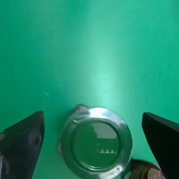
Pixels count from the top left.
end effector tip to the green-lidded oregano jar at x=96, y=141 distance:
1.8 cm
